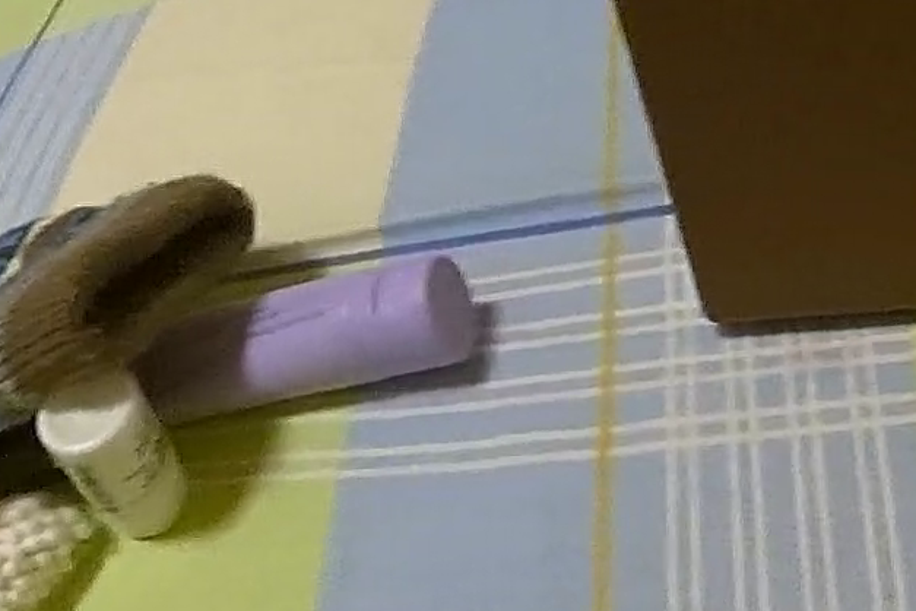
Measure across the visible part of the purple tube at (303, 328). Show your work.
True size ≈ 2.9 cm
Edge pixels: (294, 285), (318, 392)
Size in pixels = √((318 - 294)² + (392 - 285)²) = 110 px
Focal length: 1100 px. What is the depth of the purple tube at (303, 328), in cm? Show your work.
Distance = focal length × true size / size in pixels = 1100 × 2.9 / 110 = 29.0 cm
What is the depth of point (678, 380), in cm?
26.6
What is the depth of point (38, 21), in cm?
46.1
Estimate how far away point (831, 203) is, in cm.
22.5
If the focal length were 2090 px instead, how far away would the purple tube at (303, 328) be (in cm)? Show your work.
Distance = focal length × true size / size in pixels = 2090 × 2.9 / 110 = 55.1 cm
